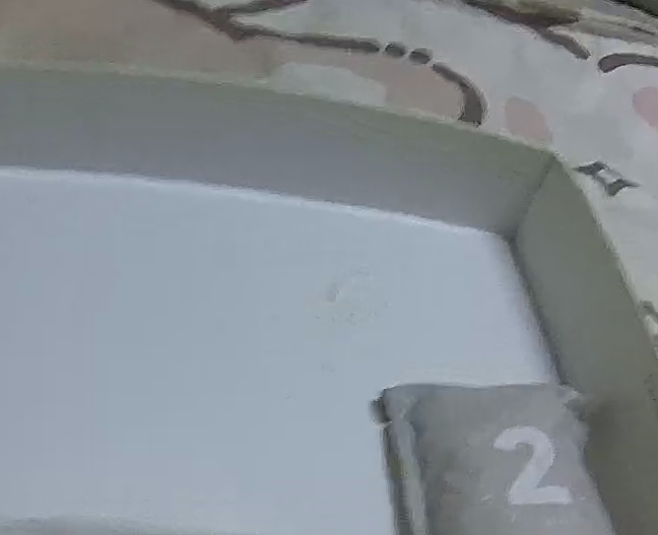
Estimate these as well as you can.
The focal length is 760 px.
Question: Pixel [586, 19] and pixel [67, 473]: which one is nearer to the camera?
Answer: I'd say pixel [67, 473].

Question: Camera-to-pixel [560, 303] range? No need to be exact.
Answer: Close to 30 cm.

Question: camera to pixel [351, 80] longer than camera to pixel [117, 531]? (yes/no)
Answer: yes

